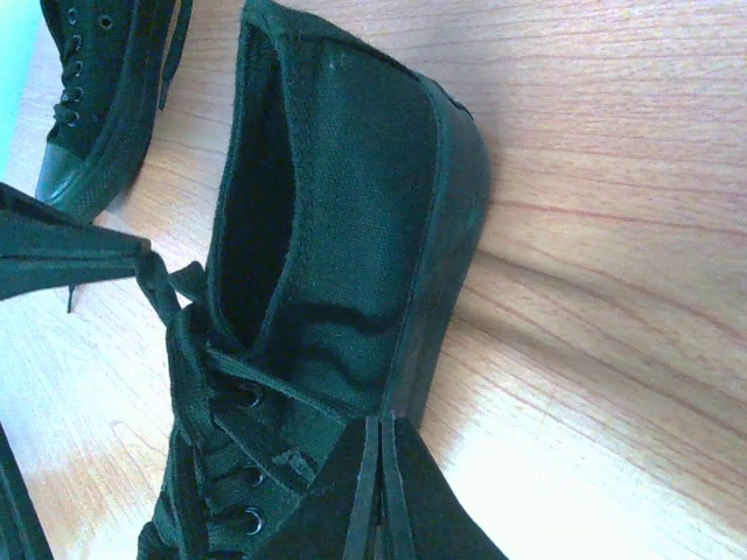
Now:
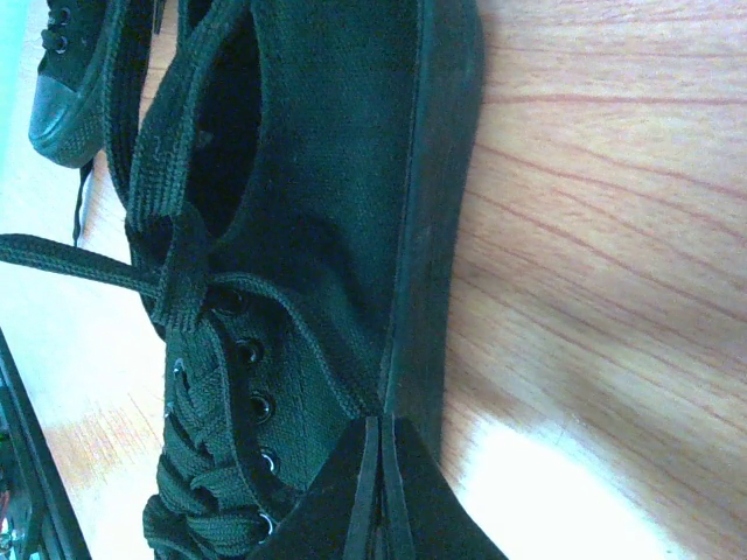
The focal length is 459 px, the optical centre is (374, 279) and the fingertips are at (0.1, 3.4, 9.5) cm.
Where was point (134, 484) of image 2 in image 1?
[125, 535]
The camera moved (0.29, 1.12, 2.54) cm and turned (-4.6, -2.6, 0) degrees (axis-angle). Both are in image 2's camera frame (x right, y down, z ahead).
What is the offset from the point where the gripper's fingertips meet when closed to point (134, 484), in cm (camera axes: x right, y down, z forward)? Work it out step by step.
Match in image 1: (125, 535)
Lens distortion: small
Without the rotation = (125, 535) rotated by (4.6, 2.6, 0) degrees = (160, 484)
Parallax in x = 160 - 134 = 26 px
Pixels from centre = 160 - 374 = -214 px
Depth = (focal length * move right - pixels from centre * move ahead) / parallax = (459 * 0.29 - (-214) * 2.54) / 26 = (133.11 - (-543.56)) / 26 = 676.67 / 26 = 26.0 cm
Right of the camera: about -13.7 cm
Down from the camera: about 11.8 cm
From the fingertips = (right, down, depth) - fingertips = (-13.7, 11.8, 26.0) - (0.1, 3.4, 9.5) = (-13.8, 8.4, 16.5) cm
Between the fingers? no
